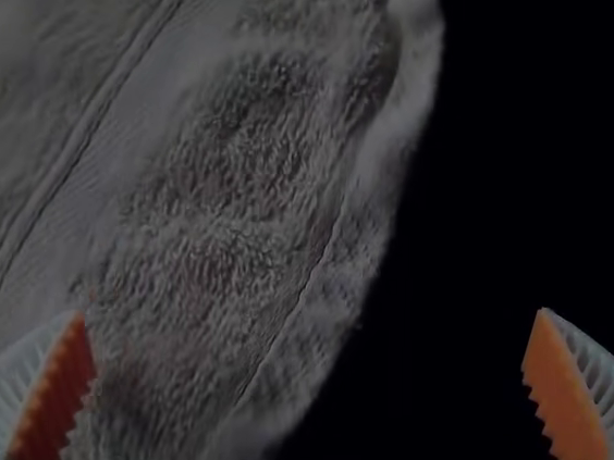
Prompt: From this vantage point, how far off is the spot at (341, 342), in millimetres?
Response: 117 mm.

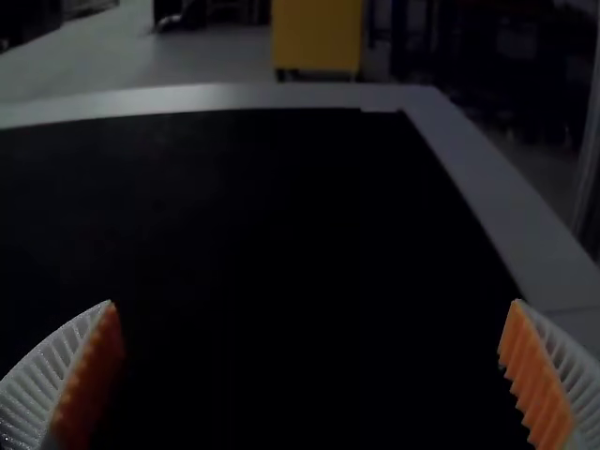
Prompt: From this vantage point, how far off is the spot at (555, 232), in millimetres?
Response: 524 mm.

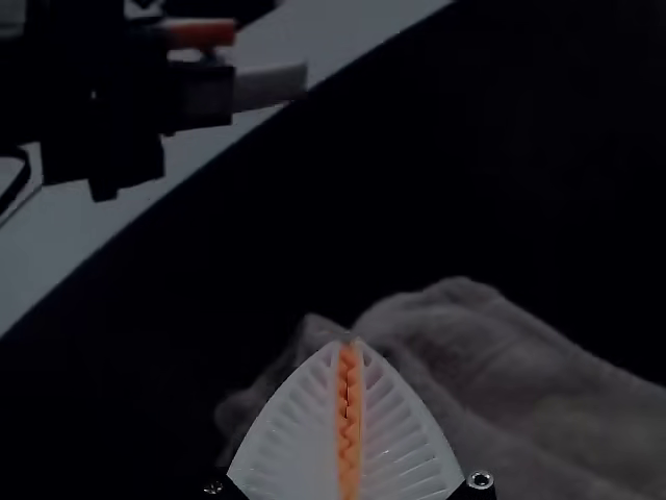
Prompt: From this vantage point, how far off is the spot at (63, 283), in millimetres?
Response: 428 mm.

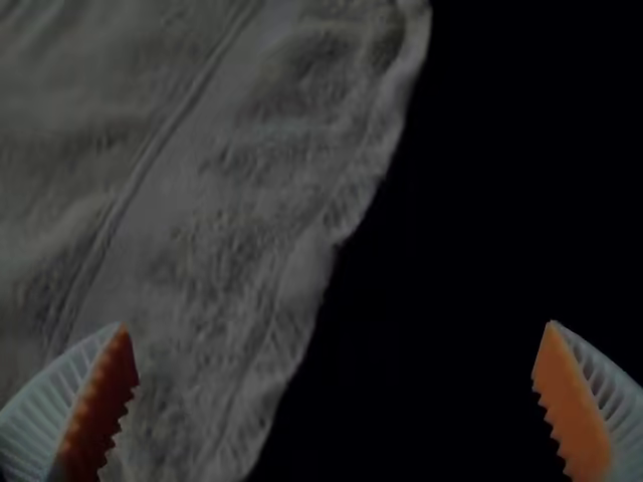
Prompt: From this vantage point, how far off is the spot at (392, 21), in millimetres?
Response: 207 mm.

